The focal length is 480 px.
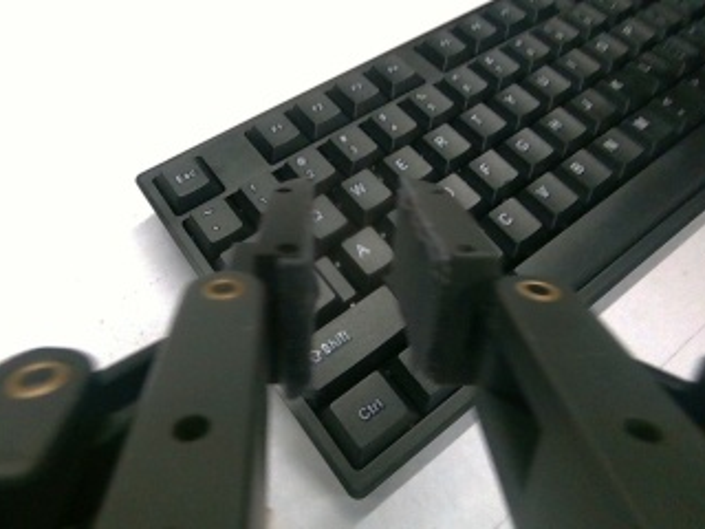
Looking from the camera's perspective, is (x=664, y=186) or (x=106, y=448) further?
(x=664, y=186)

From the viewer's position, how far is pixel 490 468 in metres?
0.14

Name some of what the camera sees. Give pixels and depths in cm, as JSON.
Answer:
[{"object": "keyboard", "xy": [540, 122], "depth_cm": 18.5}]

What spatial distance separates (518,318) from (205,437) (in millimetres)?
48

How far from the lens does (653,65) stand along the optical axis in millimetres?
206

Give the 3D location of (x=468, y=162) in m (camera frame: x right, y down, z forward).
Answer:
(0.042, -0.038, 0.179)

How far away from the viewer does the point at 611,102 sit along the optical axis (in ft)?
0.64

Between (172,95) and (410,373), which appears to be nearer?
(410,373)

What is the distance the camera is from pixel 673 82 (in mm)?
207

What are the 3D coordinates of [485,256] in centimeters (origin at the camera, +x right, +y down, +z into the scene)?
(2.2, -0.1, 8.2)

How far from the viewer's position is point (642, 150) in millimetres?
182

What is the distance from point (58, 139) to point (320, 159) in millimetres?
116

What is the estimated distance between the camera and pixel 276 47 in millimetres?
230

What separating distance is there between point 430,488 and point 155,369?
101 mm

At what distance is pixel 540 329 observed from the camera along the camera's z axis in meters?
0.07

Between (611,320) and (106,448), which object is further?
(611,320)

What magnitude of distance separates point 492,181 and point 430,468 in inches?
3.77

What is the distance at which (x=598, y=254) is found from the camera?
161 mm
